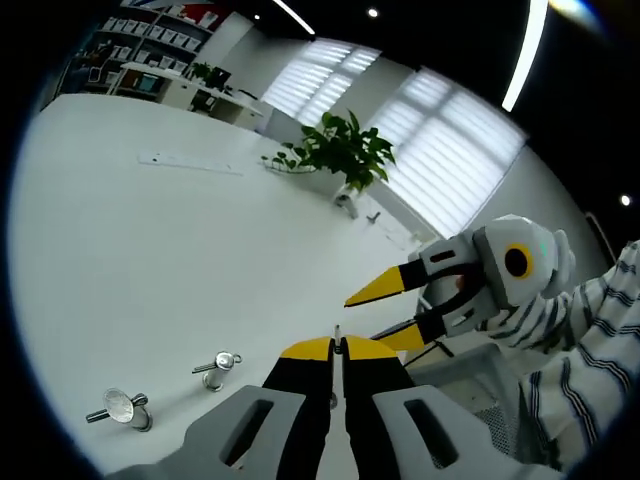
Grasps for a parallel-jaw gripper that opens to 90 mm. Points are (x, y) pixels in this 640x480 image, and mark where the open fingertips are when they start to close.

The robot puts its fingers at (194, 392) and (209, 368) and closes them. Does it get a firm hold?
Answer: No

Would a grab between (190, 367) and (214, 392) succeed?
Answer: Yes

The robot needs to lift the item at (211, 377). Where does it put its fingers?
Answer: [[205, 351], [214, 393]]

